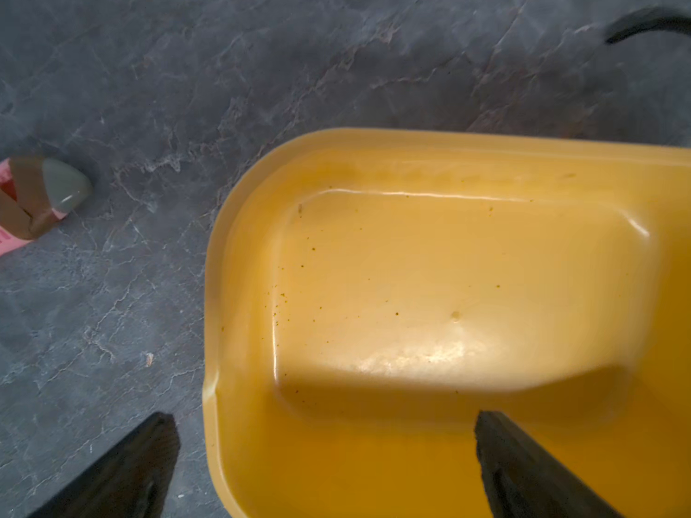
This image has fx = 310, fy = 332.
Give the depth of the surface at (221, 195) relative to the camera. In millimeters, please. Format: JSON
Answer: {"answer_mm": 163}
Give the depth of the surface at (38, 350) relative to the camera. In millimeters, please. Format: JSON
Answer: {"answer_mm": 165}
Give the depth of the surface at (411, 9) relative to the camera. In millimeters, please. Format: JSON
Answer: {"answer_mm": 159}
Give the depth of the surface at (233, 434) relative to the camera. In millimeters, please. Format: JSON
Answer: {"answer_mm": 129}
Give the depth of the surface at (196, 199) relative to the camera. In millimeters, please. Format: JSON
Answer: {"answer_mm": 162}
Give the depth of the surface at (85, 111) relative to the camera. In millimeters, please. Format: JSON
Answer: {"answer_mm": 148}
